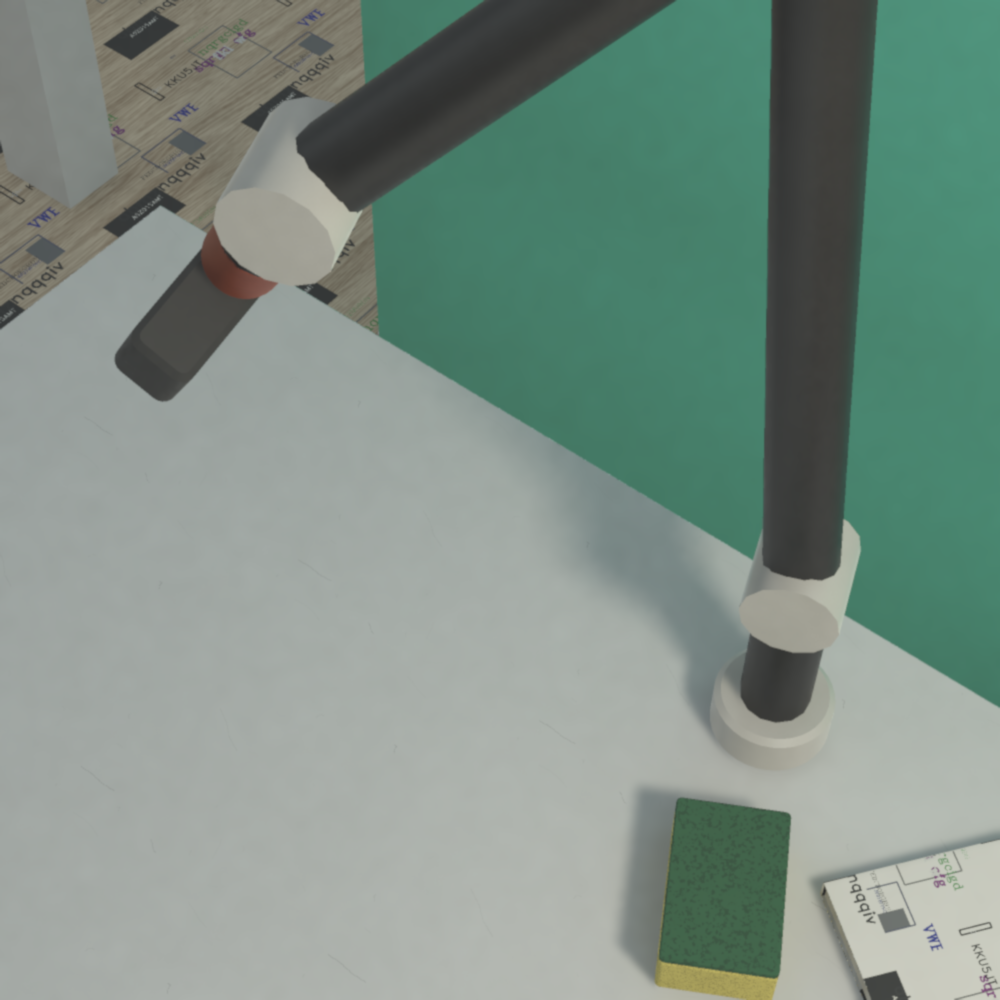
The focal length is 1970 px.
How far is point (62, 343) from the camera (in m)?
1.456
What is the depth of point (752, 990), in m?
1.130
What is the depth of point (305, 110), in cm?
88.6
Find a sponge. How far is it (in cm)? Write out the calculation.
Position in the image: (724, 900)
Edge pixels: (664, 893), (784, 906)
Apparent size = √((784 − 664)² + (906 − 893)²) = 121 px
Physical size ≈ 6.9 cm
Depth = focal length × physical size ÷ apparent size = 1970 × 6.9 ÷ 121 = 112.3 cm
